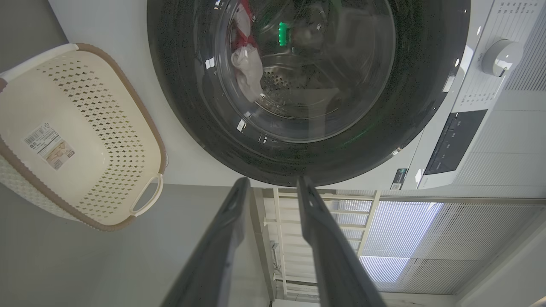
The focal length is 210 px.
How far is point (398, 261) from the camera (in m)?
2.302
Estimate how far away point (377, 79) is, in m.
0.359
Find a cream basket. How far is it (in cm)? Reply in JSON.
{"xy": [82, 150], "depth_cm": 44.9}
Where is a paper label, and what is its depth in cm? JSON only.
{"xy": [46, 143], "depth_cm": 37.8}
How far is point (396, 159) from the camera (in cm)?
44.2
